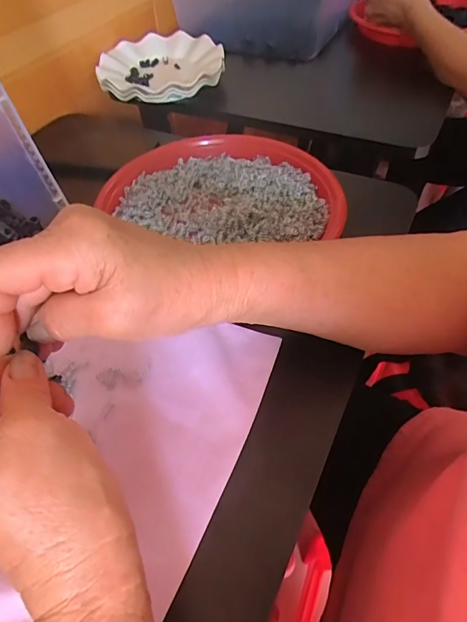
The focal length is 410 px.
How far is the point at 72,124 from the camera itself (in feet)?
1.834

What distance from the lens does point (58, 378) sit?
0.304 metres

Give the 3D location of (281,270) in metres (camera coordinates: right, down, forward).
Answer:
(0.028, -0.024, 0.236)

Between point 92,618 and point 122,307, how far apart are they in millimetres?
121

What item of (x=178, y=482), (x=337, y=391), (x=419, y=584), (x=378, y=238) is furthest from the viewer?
(x=337, y=391)

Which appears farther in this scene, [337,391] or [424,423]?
[424,423]

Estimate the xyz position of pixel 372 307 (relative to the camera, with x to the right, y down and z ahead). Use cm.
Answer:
(9.0, -0.2, 26.2)

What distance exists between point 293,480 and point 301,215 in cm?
24.6

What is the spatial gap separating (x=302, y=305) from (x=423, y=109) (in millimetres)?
576

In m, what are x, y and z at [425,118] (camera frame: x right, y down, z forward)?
(0.314, -0.316, 0.666)

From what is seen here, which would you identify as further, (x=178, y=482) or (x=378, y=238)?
(x=378, y=238)

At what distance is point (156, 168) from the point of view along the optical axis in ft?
1.495

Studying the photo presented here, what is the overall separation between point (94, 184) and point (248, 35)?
1.399ft

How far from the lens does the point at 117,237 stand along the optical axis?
187 millimetres

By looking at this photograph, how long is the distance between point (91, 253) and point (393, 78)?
72.7 cm

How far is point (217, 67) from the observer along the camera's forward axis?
565 millimetres

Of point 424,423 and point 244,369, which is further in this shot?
point 424,423

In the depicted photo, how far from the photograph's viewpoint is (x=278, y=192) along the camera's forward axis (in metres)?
0.408

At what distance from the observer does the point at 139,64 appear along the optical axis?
617 millimetres

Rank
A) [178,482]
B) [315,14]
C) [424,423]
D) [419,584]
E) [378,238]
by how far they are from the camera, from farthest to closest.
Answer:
[315,14], [424,423], [378,238], [178,482], [419,584]

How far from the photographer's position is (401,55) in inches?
26.65

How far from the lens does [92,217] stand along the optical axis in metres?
0.183

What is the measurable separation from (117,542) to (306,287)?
16.1cm
